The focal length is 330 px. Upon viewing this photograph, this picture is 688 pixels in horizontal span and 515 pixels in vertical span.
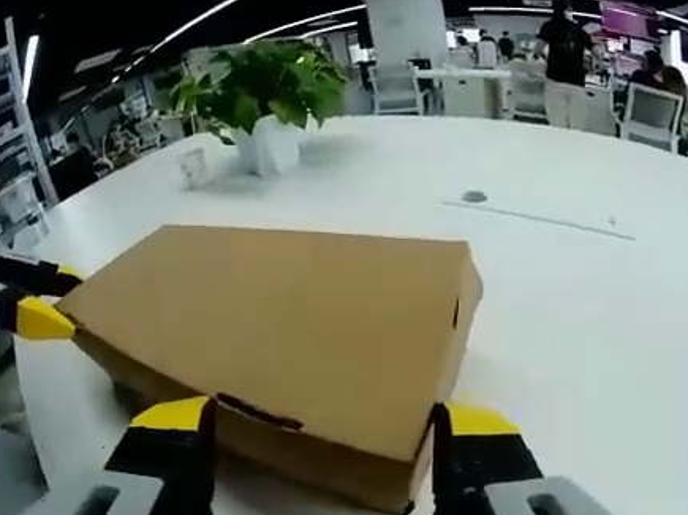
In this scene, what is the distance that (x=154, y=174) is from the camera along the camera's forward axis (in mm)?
1004

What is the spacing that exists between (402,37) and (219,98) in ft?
16.710

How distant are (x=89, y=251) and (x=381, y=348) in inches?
26.49

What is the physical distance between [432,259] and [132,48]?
21.705 ft

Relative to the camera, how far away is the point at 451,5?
4.808 metres

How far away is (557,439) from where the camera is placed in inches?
6.44

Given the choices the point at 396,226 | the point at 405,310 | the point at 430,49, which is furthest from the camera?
the point at 430,49

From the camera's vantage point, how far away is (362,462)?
0.318 ft

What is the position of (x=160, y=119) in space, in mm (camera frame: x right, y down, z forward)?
(-2995, -2284, 4569)

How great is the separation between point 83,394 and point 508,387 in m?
0.384

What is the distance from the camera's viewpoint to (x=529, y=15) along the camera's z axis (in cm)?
431.4

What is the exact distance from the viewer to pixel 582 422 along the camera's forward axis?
167 millimetres

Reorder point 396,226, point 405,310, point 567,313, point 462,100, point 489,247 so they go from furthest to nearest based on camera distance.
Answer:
point 462,100
point 396,226
point 489,247
point 567,313
point 405,310

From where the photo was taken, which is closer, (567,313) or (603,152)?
(567,313)

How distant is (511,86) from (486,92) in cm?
26.0

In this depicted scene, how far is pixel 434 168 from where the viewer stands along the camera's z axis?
1.946 feet

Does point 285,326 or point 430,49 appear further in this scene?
point 430,49

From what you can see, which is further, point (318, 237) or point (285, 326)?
point (318, 237)

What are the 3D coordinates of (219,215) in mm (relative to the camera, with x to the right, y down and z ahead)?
(-220, -74, 559)

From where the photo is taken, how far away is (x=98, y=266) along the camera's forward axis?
18.67 inches

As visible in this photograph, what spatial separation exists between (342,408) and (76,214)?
45.22 inches

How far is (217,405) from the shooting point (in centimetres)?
11.6

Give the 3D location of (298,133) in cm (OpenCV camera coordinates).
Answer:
(-10.4, -28.8, 73.4)
